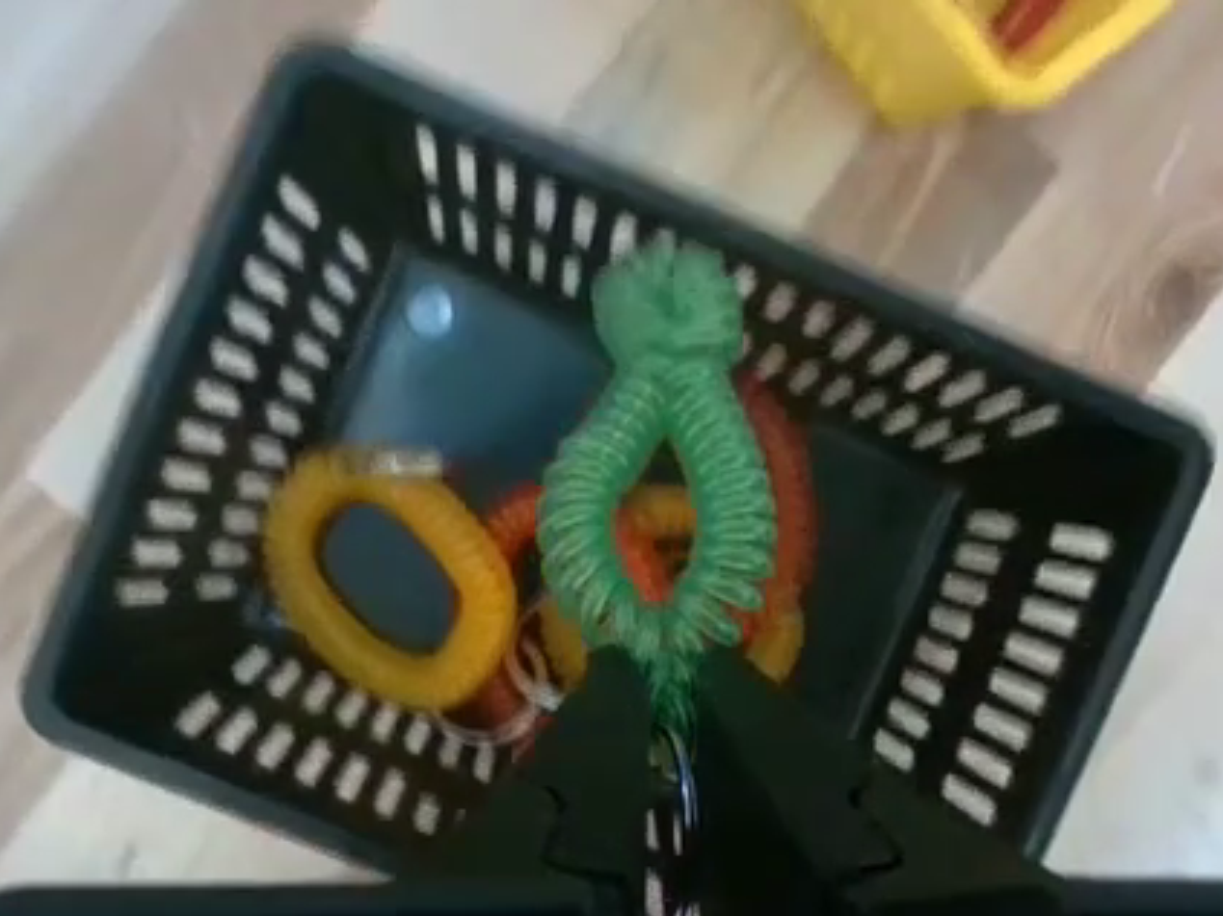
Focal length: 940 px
the green coil at [669, 301] / the black basket at [417, 229] distance (cm):
6.6
the yellow coil at [423, 680] physical width (cm):
5.4
the black basket at [417, 229] range from camera (cm):
17.8
